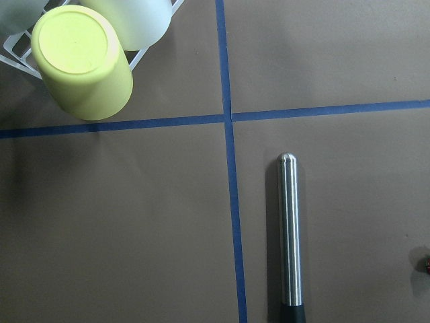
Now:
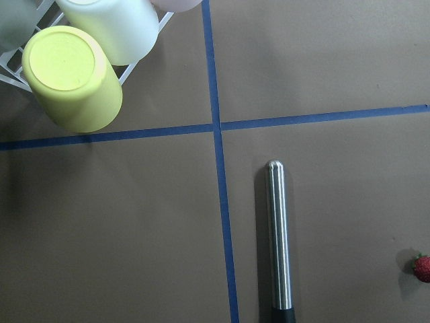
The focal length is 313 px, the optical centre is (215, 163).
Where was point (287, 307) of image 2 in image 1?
[297, 304]
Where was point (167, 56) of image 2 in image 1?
[178, 44]
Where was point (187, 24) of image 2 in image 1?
[199, 10]
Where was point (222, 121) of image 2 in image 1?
[233, 112]
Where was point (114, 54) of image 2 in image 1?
[126, 38]
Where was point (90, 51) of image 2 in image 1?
[102, 32]
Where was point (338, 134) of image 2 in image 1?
[353, 128]
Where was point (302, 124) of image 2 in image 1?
[316, 117]
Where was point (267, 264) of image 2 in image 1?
[276, 260]
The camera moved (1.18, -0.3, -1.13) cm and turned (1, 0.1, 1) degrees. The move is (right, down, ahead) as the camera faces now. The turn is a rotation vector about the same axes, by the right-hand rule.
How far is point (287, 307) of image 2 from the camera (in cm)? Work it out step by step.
Same point in image 1: (297, 304)
Lens distortion: small
Corrected for the turn = (297, 304) rotated by (-1, -0.1, -1) degrees = (300, 309)
Parallax in x = 300 - 287 = 13 px
Pixels from centre = 300 - 215 = 85 px
Depth = (focal length * move right - pixels from centre * move ahead) / parallax = (313 * 1.18 - 85 * (-1.13)) / 13 = (369.34 - (-96.05)) / 13 = 465.39 / 13 = 35.8 cm
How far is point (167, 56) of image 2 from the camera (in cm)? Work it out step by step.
Same point in image 1: (178, 44)
Lens distortion: small
Corrected for the turn = (178, 44) rotated by (-1, -0.1, -1) degrees = (176, 51)
Parallax in x = 176 - 167 = 9 px, too small to triangulate
Depth by eye ≈ 38.0 cm
